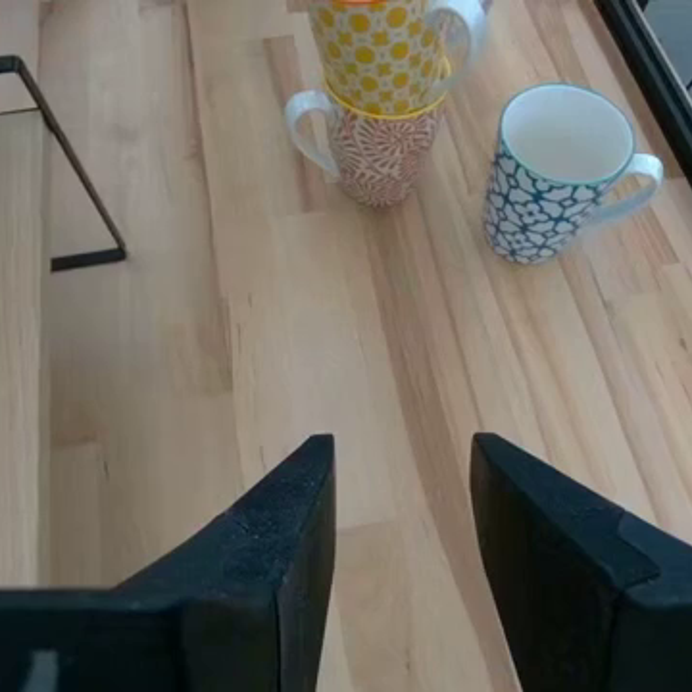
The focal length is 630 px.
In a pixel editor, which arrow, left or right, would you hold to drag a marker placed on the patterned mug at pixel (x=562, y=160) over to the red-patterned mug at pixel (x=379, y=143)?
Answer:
left
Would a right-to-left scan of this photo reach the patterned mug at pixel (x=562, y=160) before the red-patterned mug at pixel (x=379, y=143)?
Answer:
yes
